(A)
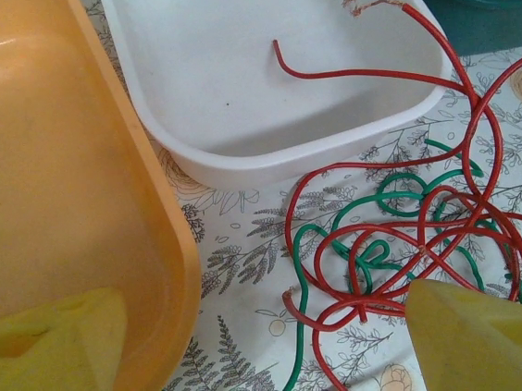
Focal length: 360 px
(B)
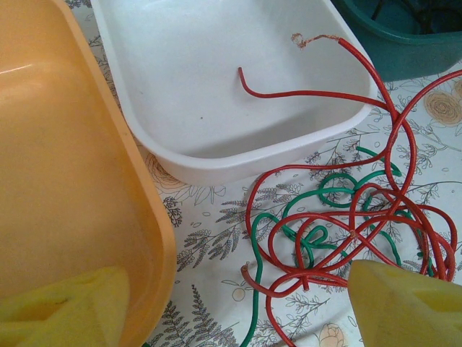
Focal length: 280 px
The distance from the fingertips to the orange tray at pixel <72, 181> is 0.158m.
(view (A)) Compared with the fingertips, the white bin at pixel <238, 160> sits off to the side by 0.011m to the left.
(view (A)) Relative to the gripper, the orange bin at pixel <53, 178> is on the left.
